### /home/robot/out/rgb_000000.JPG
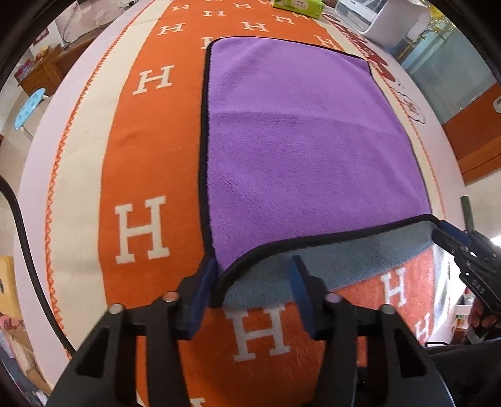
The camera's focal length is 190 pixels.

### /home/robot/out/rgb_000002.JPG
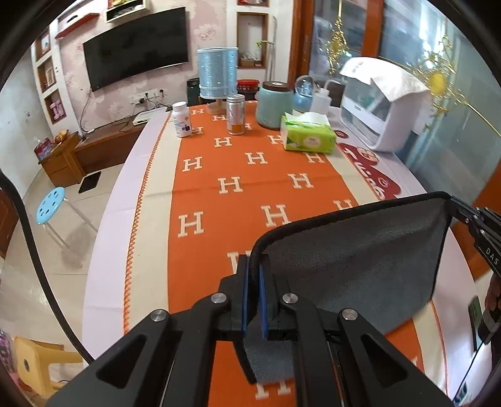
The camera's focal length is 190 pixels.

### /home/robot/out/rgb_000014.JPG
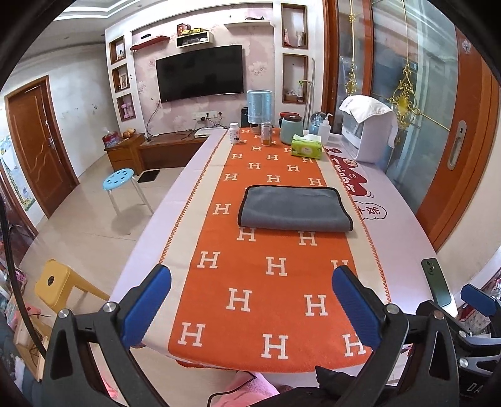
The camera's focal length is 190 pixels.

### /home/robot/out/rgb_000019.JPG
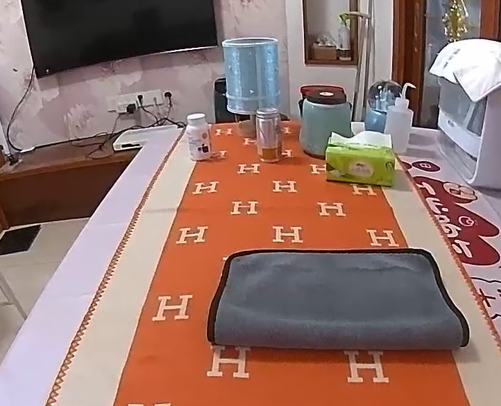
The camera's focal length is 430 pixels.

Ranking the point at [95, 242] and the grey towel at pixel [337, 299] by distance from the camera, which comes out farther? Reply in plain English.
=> The point at [95, 242] is farther.
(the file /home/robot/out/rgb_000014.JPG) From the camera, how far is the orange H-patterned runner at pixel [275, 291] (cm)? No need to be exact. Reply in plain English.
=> Roughly 35cm.
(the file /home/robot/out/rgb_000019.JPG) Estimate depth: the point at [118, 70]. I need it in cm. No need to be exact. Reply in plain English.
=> The point at [118, 70] sits about 237cm away.
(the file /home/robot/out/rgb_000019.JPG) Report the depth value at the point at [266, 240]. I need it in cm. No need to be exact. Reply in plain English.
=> Around 65cm.
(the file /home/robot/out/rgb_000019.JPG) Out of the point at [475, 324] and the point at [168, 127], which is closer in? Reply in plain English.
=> It's the point at [475, 324].
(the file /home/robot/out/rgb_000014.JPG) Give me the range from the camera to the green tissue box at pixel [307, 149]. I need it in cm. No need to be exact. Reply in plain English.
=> The camera is 76cm from the green tissue box at pixel [307, 149].
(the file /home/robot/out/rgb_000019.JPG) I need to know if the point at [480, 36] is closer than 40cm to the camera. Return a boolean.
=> false
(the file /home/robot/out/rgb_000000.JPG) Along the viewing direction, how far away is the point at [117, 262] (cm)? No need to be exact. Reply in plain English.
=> Maybe 12cm.
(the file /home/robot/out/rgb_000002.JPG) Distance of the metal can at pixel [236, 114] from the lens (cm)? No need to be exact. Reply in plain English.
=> It's 47cm away.
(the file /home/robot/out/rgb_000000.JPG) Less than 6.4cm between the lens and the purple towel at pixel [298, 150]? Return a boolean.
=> false
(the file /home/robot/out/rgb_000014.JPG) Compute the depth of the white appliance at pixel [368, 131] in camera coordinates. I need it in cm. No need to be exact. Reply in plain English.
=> That's 65cm.
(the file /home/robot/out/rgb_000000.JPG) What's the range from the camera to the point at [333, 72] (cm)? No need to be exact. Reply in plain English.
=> It's 20cm away.
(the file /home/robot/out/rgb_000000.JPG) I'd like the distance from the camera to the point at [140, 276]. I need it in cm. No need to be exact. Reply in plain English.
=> The point at [140, 276] sits about 12cm away.
